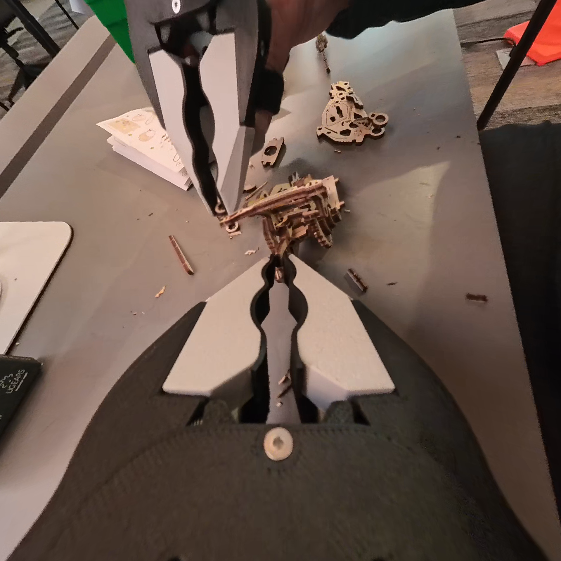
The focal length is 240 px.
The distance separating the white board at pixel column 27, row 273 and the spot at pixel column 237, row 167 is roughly 265 millimetres.
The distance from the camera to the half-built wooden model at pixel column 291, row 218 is 144 millimetres.
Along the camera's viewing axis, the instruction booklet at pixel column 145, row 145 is 262 millimetres out.
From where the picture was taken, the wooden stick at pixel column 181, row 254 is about 207 millimetres away.
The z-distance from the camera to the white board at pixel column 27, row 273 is 249 millimetres.
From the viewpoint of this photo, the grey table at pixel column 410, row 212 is 177 millimetres away.
